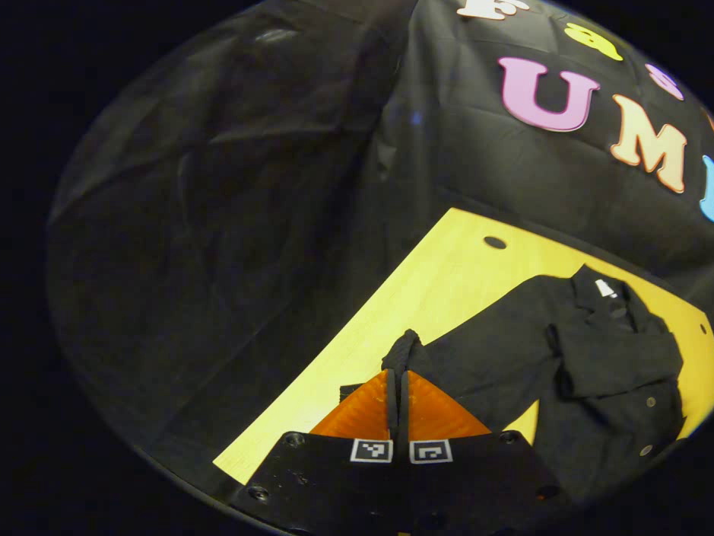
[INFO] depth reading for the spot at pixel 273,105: 282 mm.
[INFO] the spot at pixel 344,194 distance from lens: 603 mm.
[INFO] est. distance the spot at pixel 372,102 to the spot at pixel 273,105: 376 mm.
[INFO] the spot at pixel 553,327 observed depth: 222 mm.
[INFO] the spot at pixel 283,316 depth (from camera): 482 mm.
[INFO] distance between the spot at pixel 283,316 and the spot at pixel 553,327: 480 mm.
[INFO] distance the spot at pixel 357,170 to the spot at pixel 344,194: 109 mm.
